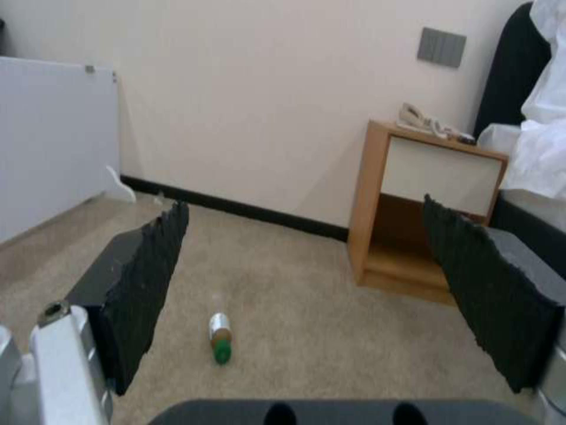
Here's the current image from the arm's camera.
(1) Let me know the depth of the surface at (291, 92).
Solution: About 122.5 centimetres.
(2) Let me know the depth of the surface at (299, 338).
Solution: About 79.2 centimetres.
(3) Let me know the depth of the surface at (466, 54).
Solution: About 112.5 centimetres.
(4) Let me know the depth of the surface at (407, 149).
Solution: About 92.8 centimetres.
